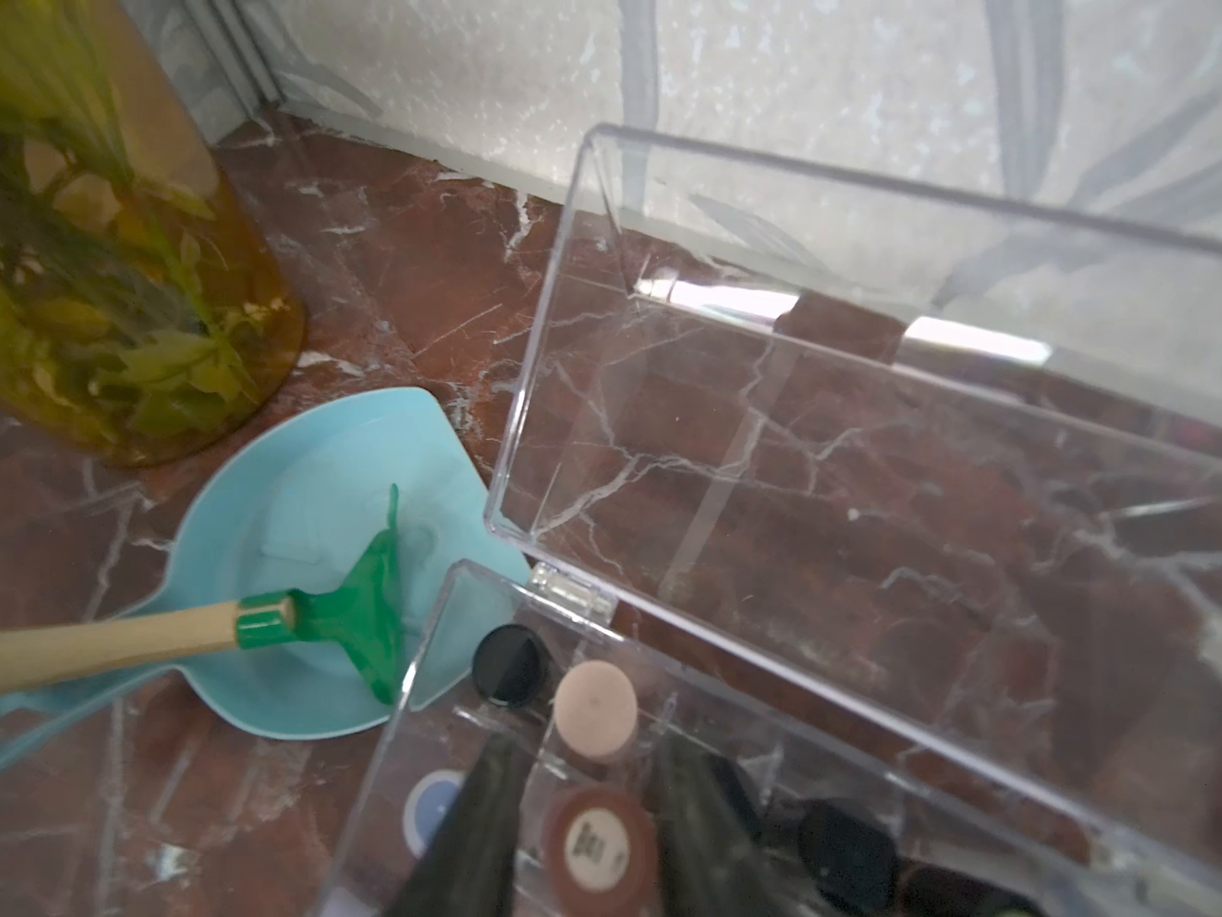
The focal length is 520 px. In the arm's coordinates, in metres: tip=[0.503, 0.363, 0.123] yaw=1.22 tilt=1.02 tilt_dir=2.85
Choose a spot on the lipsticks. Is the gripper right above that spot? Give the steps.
Lipsticks: at (595, 712)
Spot straight below the gripper: (593, 763)
Offset right in the image ≈ 0.000 m
Offset up in the image ≈ 0.009 m
Image right, in the arm's axes = (cos(yaw), sin(yaw)) = (cos(1.22), sin(1.22)) = (0.344, 0.939)
Image up, in the arm's axes = (-sin(yaw), cos(yaw)) = (-0.939, 0.344)
Move = offset right * image right + offset up * image up = 0.000 * (0.344, 0.939) + 0.009 * (-0.939, 0.344) = (-0.008, 0.003) m
New position = tip + move = (0.503, 0.363) + (-0.008, 0.003) = (0.495, 0.366) m
Length of the move = sqrt((-0.008)^2 + 0.003^2) = 0.009 m
Lined up (within 0.02 m)? 0.009 < 0.02, so yes
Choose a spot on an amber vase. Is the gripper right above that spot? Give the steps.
Amber vase: at (68, 238)
Spot straight below the gripper: (593, 763)
Offset right in the image ≈ -0.217 m
Offset up in the image ≈ 0.177 m
Image right, in the arm's axes = (cos(yaw), sin(yaw)) = (cos(1.22), sin(1.22)) = (0.344, 0.939)
Image up, in the arm's axes = (-sin(yaw), cos(yaw)) = (-0.939, 0.344)
Move = offset right * image right + offset up * image up = -0.217 * (0.344, 0.939) + 0.177 * (-0.939, 0.344) = (-0.241, -0.143) m
New position = tip + move = (0.503, 0.363) + (-0.241, -0.143) = (0.262, 0.220) m
Length of the move = sqrt((-0.241)^2 + (-0.143)^2) = 0.280 m
Lined up (within 0.02 m)? 0.280 >= 0.02, so no
